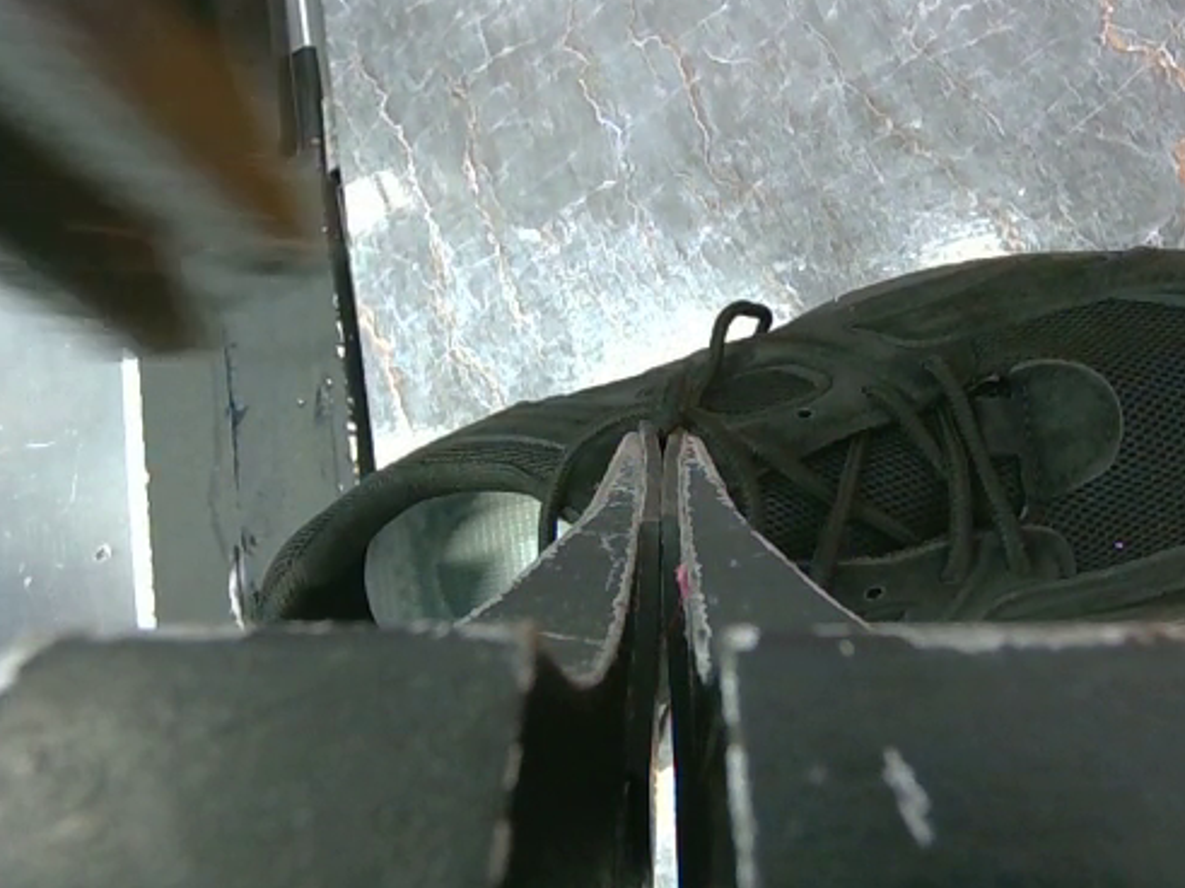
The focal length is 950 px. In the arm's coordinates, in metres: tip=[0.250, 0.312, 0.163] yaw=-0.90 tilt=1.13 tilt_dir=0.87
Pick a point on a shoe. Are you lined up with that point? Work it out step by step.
Shoe: pixel (1108, 435)
Where the gripper would land if it went straight down: (769, 481)
Gap right in the picture ≈ 0.067 m
Gap up in the picture ≈ 0.008 m
Picture right, in the arm's axes = (cos(yaw), sin(yaw)) = (cos(-0.90), sin(-0.90)) = (0.622, -0.783)
Picture up, in the arm's axes = (-sin(yaw), cos(yaw)) = (0.783, 0.622)
Move = gap right × picture right + gap up × picture up = 0.067 × (0.622, -0.783) + 0.008 × (0.783, 0.622) = (0.048, -0.047) m
Goal = tip + move = (0.250, 0.312) + (0.048, -0.047) = (0.298, 0.265) m
Length of the move = √(0.048² + (-0.047)²) = 0.067 m
Lined up (within 0.02 m)? 0.067 ≥ 0.02, so no
